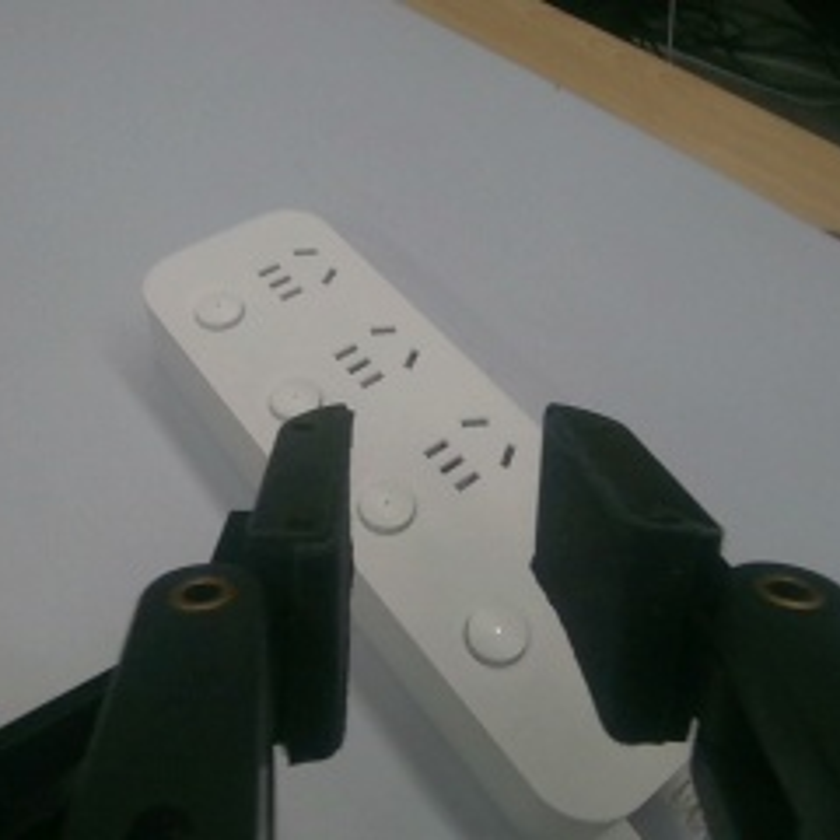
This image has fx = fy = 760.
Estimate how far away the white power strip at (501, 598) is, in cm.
21.3
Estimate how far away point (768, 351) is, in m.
0.27
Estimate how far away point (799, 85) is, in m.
1.62
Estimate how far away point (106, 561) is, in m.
0.22
